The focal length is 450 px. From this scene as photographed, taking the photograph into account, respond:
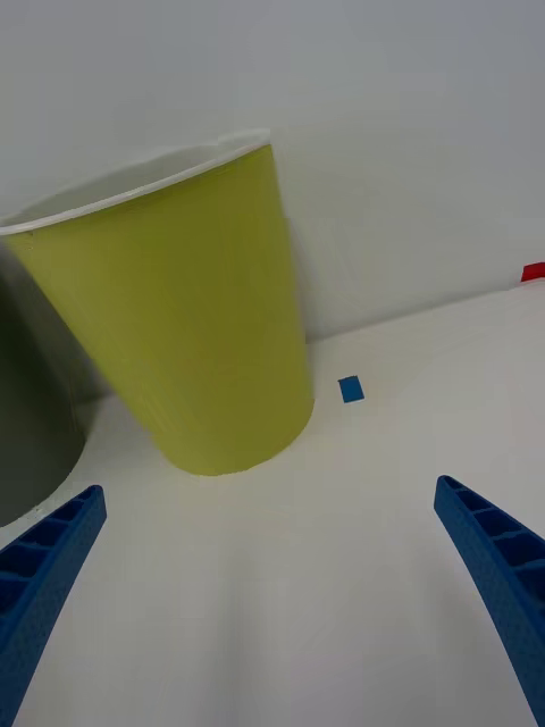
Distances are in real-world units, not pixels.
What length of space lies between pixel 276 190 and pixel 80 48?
0.675 feet

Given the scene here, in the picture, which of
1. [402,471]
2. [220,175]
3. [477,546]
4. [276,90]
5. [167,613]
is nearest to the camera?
[477,546]

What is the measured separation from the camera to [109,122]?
1.226 feet

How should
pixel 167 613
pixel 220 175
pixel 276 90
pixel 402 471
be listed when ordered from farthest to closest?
pixel 276 90, pixel 402 471, pixel 167 613, pixel 220 175

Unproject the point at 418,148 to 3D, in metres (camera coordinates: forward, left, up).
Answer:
(0.410, -0.137, 0.201)

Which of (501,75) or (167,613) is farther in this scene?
(501,75)

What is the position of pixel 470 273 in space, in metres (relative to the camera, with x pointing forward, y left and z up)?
(0.487, -0.219, 0.100)

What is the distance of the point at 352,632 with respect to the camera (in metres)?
0.243

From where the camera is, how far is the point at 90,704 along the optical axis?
24.7cm

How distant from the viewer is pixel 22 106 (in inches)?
14.24

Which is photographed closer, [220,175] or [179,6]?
[220,175]

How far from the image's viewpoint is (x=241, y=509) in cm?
33.5

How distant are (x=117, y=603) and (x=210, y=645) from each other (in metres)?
0.078

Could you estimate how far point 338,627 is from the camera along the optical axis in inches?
9.72

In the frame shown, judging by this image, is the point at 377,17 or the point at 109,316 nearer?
the point at 109,316

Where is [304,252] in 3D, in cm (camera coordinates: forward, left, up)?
(45.6, -3.5, 11.4)

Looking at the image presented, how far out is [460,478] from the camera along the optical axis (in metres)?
0.306

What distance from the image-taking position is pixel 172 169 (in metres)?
0.391

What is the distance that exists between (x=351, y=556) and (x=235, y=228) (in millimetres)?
216

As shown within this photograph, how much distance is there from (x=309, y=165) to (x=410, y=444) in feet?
0.867

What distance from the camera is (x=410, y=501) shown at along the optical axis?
0.302 m

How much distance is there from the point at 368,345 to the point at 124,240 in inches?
11.74

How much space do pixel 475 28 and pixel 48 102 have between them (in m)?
0.356
